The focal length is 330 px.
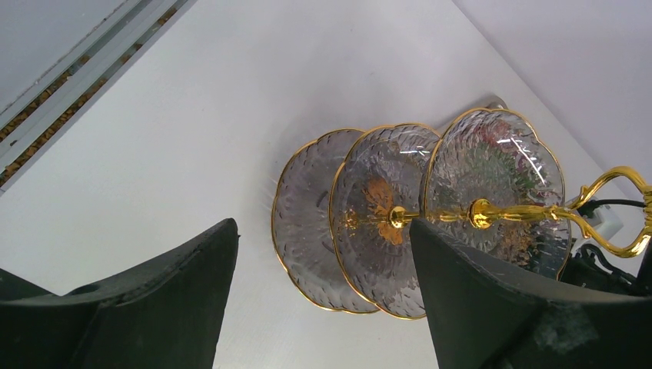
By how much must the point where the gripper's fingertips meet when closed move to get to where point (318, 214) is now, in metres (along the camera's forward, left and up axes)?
(0.288, 0.010, -0.020)

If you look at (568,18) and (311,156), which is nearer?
(311,156)

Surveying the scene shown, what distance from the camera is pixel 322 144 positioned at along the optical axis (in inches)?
16.87

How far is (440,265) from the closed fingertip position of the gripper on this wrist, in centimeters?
5.6

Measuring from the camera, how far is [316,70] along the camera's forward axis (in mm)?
470

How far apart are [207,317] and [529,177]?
246 mm

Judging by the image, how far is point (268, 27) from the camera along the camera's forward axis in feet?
1.467

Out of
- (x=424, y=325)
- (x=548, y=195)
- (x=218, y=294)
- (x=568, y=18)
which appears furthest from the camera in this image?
(x=568, y=18)

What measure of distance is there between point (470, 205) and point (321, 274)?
0.787 ft

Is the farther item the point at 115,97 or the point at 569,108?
the point at 569,108

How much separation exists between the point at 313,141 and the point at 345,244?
0.167 m

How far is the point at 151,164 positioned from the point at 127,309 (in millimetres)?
343

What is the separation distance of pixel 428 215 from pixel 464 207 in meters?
0.034

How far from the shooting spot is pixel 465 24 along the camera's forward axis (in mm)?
616

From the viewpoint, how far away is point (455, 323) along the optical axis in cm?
9.9

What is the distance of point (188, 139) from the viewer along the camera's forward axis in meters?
0.387

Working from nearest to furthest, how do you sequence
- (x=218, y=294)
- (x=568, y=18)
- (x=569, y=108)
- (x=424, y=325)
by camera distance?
(x=218, y=294) → (x=424, y=325) → (x=568, y=18) → (x=569, y=108)

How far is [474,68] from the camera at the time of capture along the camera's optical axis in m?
0.612

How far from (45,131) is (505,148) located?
1.458 feet

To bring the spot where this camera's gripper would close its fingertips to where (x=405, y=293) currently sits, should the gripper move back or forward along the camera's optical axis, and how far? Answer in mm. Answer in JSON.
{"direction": "forward", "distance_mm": 149}

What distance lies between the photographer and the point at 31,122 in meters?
0.354

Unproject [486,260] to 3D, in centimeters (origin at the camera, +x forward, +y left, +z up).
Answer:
(9.4, -4.5, -2.1)

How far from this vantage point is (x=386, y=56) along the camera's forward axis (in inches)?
20.73

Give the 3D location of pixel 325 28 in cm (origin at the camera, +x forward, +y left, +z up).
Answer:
(48.6, 0.3, 23.4)

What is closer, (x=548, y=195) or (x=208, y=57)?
(x=548, y=195)

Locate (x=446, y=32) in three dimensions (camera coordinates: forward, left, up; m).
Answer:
(0.592, -0.214, 0.277)

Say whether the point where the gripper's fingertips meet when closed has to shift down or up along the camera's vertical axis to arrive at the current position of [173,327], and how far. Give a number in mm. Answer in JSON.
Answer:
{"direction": "down", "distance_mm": 19}
